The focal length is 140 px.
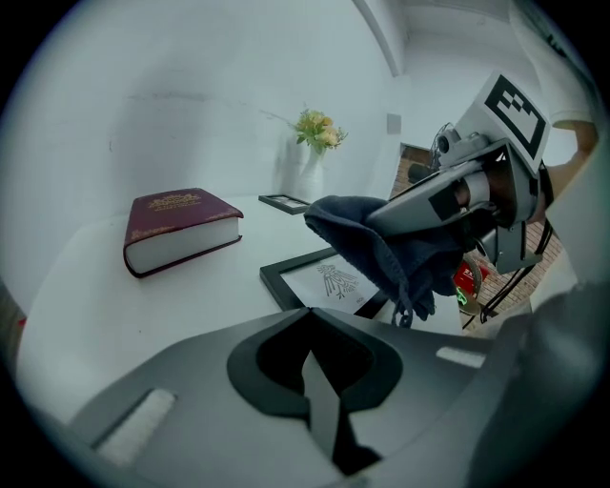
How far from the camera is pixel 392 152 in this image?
4.171 feet

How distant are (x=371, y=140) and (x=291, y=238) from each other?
1.247 meters

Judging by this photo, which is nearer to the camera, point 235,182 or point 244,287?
point 244,287

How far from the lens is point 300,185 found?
47.9 centimetres

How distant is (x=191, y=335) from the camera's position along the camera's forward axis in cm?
8.3

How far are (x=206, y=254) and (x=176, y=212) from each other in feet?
0.258

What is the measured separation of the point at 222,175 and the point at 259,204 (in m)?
0.147

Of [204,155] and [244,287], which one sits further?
[204,155]

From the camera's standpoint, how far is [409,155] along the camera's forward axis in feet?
4.094

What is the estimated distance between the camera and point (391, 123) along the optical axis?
3.708ft

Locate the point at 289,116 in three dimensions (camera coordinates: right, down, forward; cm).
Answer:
(-6.5, -45.9, 42.6)

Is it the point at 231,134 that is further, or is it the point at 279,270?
the point at 231,134

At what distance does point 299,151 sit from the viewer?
0.540 metres

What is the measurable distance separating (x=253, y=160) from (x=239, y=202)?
0.524 feet

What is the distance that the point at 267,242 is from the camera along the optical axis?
228 millimetres

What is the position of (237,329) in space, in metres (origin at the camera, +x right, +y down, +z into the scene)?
(-0.038, 0.048, 0.067)

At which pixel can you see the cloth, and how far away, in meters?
[376,244], 0.101 meters

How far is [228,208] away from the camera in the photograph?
0.667 feet
